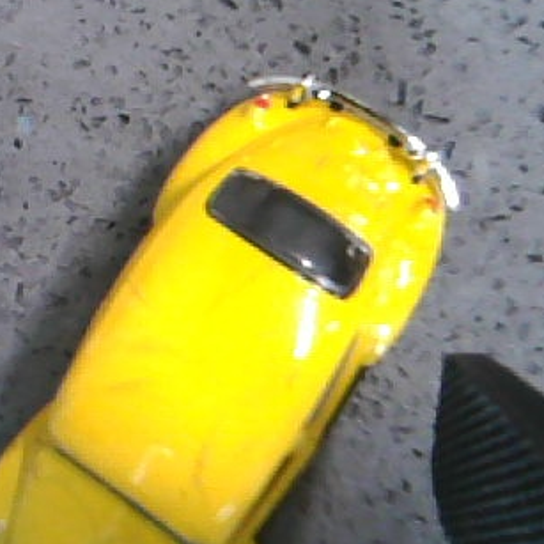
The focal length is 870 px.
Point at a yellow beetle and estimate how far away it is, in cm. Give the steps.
Location: (280, 270)
Edges: (102, 305), (319, 439)
Size in the image = √((319 - 102)² + (439 - 305)²) = 255 px
True size ≈ 4.1 cm
Depth = focal length × true size / size in the image = 870 × 4.1 / 255 = 14.0 cm
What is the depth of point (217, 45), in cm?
16.4
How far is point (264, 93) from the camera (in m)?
0.16
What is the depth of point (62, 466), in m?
0.14
